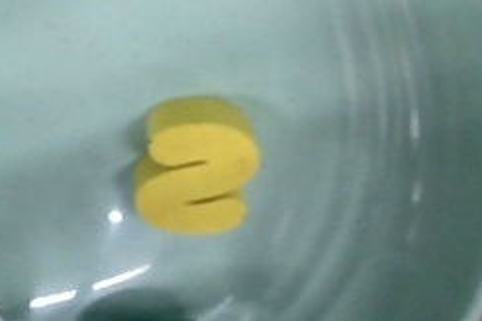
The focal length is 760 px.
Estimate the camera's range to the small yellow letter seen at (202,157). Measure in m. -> I'd say 0.127 m.
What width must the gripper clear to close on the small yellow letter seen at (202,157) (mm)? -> Roughly 21 mm.
